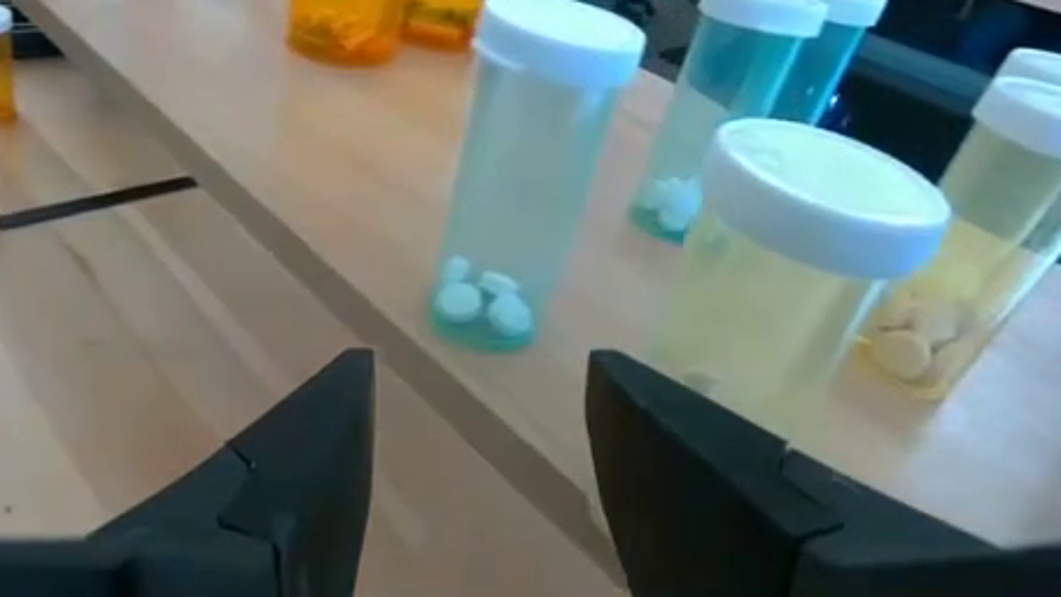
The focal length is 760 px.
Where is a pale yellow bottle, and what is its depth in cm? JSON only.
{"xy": [1057, 143], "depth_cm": 13.1}
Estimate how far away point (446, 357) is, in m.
0.142
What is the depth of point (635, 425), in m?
0.093
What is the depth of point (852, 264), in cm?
9.6
